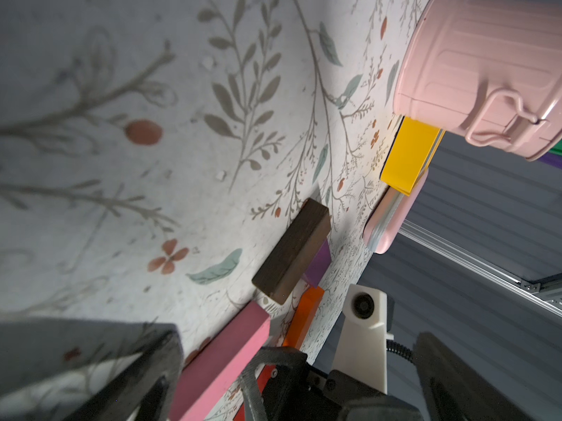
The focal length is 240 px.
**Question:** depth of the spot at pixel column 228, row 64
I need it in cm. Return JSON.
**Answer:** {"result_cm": 6.6}

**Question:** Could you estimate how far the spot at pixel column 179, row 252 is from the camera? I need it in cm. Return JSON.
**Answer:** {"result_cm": 8.2}

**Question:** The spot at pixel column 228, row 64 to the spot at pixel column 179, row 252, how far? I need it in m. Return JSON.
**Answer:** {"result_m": 0.057}

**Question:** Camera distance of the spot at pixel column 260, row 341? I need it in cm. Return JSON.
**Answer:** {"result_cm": 14.1}

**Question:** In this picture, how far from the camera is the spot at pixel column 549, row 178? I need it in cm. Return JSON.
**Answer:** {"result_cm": 39.2}

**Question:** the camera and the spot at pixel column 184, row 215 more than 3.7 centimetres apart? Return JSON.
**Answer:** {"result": true}

